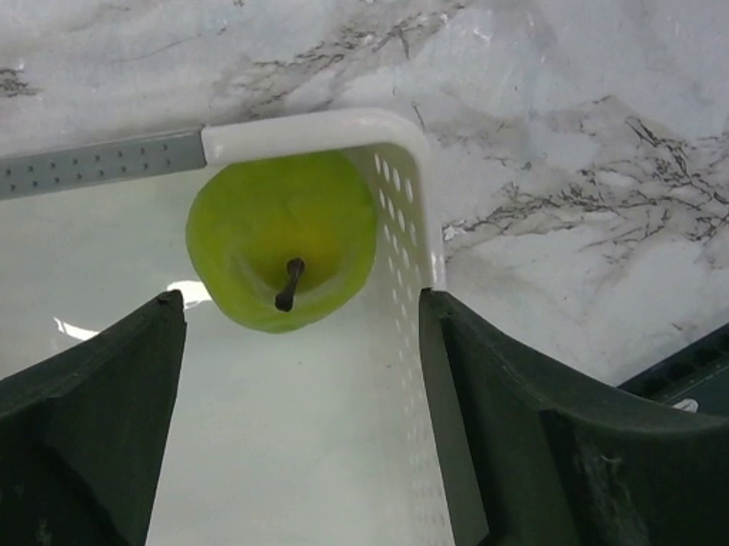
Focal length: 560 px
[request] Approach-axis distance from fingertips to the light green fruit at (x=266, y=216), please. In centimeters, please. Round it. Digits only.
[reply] 4
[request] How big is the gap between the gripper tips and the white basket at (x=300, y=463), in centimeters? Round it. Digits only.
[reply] 17
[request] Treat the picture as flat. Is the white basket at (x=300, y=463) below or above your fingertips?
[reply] below
